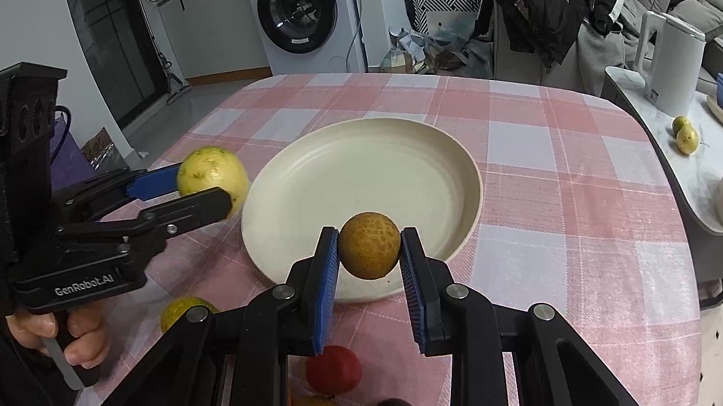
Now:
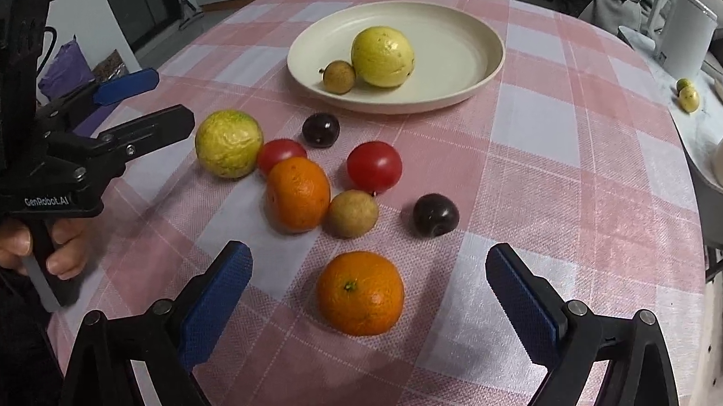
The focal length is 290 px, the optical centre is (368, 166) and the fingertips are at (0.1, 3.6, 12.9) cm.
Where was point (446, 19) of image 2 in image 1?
[418, 138]
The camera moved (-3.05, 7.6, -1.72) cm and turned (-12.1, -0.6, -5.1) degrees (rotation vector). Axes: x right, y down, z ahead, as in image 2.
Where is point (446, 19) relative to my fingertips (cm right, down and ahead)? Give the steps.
Same point in image 1: (418, 138)
Lens distortion: too large to triangulate
Depth by eye ≈ 26.2 cm
Right of the camera ≈ 8.0 cm
Down from the camera ≈ -15.1 cm
Offset = (right, down, depth) − fingertips = (8.0, -15.1, 26.2) − (0.1, 3.6, 12.9) = (7.9, -18.7, 13.3) cm
Between the fingers? no
